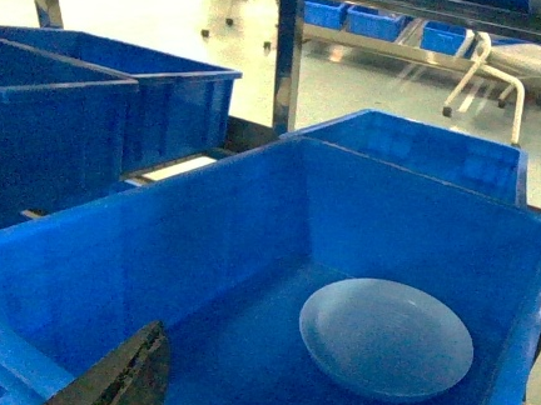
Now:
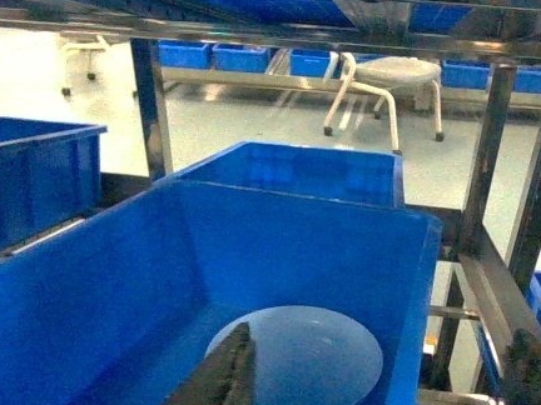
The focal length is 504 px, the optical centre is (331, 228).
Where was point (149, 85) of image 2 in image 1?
[289, 40]
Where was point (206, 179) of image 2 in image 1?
[329, 140]
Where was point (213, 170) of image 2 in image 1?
[335, 132]
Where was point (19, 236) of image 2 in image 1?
[150, 162]
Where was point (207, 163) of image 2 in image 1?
[331, 124]
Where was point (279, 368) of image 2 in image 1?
[368, 339]
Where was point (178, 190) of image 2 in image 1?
[303, 147]
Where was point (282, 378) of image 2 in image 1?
[369, 349]
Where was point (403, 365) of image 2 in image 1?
[508, 372]
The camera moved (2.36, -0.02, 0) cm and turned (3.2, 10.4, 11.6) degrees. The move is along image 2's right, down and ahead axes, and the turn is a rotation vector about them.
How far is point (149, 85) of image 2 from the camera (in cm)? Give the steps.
Match in image 1: (289, 40)
Lens distortion: small
Corrected for the turn = (289, 40) rotated by (-3.2, -10.4, -11.6) degrees = (161, 87)
Parallax in x = 161 − 149 = 12 px
Pixels from centre = 161 − 331 = -170 px
Depth = (focal length × move right − pixels from centre × move ahead) / parallax = (504 × 2.36 − (-170) × 0) / 12 = (1189.44 − 0) / 12 = 1189.44 / 12 = 99.1 cm
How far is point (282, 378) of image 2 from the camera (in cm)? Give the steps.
Match in image 1: (369, 349)
Lens distortion: small
Corrected for the turn = (369, 349) rotated by (-3.2, -10.4, -11.6) degrees = (305, 378)
Parallax in x = 305 − 282 = 23 px
Pixels from centre = 305 − 331 = -26 px
Depth = (focal length × move right − pixels from centre × move ahead) / parallax = (504 × 2.36 − (-26) × 0) / 23 = (1189.44 − 0) / 23 = 1189.44 / 23 = 51.7 cm
